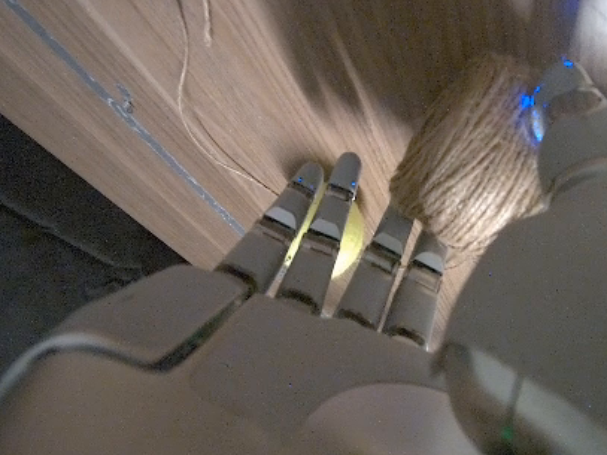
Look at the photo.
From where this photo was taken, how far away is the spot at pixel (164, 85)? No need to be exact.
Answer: 0.27 m.
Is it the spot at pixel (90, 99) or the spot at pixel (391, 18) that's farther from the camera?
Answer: The spot at pixel (90, 99).
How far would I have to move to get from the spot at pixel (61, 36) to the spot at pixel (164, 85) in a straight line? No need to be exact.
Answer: 0.08 m.
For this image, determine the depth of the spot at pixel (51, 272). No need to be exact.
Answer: 0.52 m.
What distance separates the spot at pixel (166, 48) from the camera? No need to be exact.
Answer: 0.24 m.
